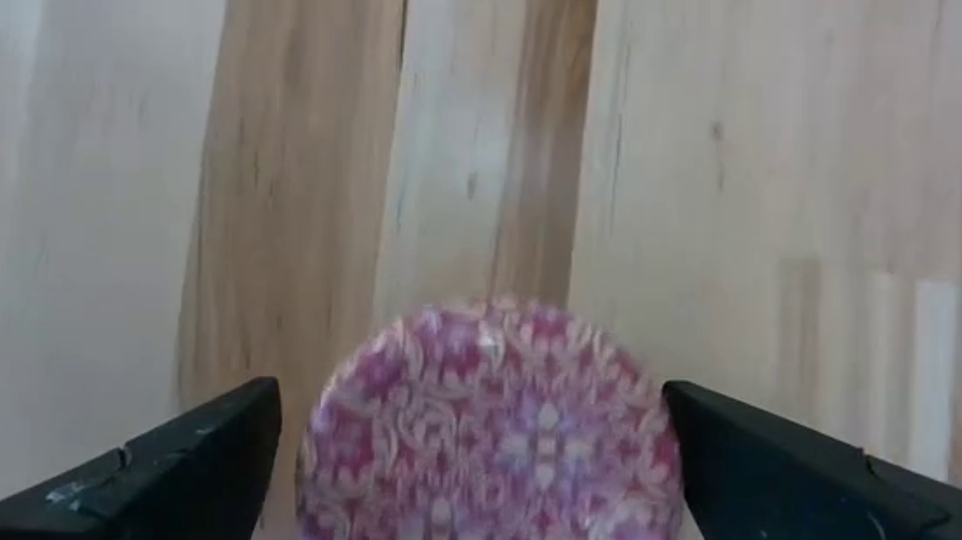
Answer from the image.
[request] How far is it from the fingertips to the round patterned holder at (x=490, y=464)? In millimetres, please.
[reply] About 20 millimeters.
